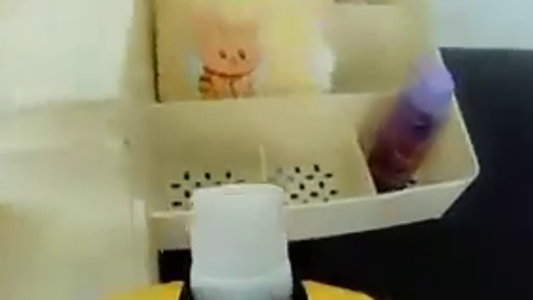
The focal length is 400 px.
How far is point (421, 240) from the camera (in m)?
0.258
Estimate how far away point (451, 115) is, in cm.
25.4
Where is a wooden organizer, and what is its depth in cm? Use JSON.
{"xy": [17, 102], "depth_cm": 14.4}
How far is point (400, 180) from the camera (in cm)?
26.3
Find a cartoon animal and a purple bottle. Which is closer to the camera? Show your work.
Cartoon animal: pixel (229, 49), depth: about 27.3 cm
Purple bottle: pixel (421, 107), depth: about 22.1 cm
Depths: 22.1 < 27.3
Closer: purple bottle
